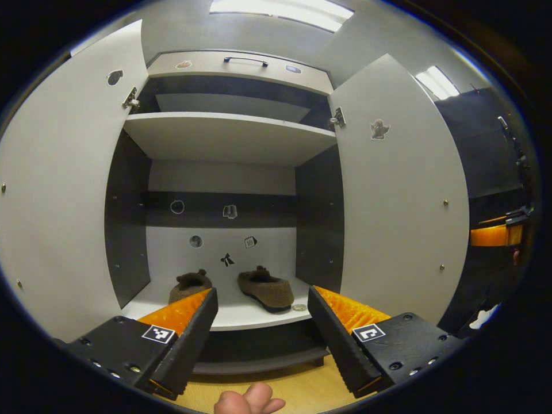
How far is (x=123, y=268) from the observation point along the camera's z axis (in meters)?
0.275

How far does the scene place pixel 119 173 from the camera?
277mm

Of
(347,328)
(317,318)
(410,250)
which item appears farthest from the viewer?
(410,250)

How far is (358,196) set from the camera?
0.369 meters

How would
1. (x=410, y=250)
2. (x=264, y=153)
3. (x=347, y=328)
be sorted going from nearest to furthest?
(x=347, y=328)
(x=410, y=250)
(x=264, y=153)

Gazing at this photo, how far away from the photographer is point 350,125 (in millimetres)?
371

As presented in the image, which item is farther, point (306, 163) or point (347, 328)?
point (306, 163)

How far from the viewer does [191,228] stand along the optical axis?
19.86 inches

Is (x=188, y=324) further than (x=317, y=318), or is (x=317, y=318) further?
(x=317, y=318)

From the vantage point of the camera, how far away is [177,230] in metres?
0.488

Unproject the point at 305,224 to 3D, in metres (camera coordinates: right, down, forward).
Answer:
(0.093, 0.062, 0.570)

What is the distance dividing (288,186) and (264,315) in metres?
0.473

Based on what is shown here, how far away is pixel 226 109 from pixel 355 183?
0.443m

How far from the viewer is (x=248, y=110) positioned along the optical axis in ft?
1.640

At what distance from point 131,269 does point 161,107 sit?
1.721ft

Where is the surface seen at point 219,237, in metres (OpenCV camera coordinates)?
(-0.169, 0.106, 0.531)

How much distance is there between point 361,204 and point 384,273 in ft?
0.551

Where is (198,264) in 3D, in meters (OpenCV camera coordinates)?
(-0.232, 0.195, 0.491)

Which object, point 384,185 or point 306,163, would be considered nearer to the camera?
point 384,185

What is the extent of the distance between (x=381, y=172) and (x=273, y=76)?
14.62 inches

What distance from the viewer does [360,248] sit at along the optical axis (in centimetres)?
35.5

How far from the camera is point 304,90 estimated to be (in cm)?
41.0

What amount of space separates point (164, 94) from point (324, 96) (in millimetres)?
453
